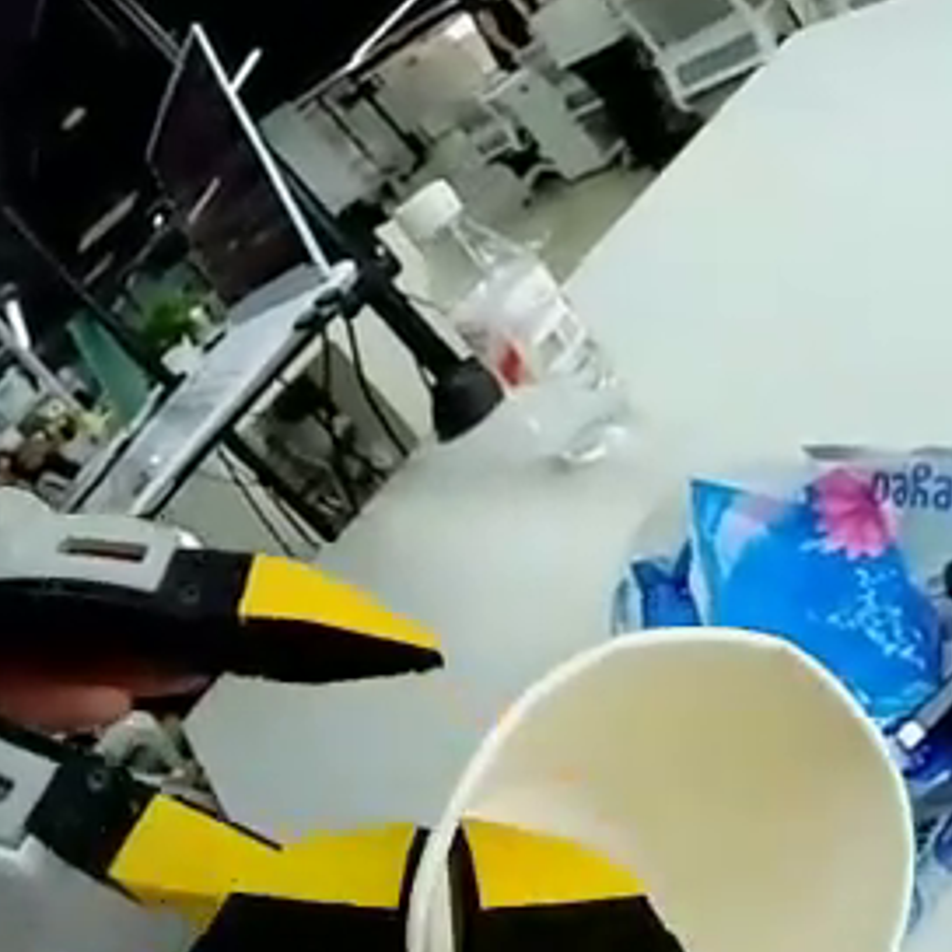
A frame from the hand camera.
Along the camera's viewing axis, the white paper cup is eleven centimetres out.
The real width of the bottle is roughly six centimetres.
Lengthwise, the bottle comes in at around eighteen centimetres.
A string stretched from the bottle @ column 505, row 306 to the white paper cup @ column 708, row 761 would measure twenty-nine centimetres.
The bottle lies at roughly thirty-seven centimetres from the camera.
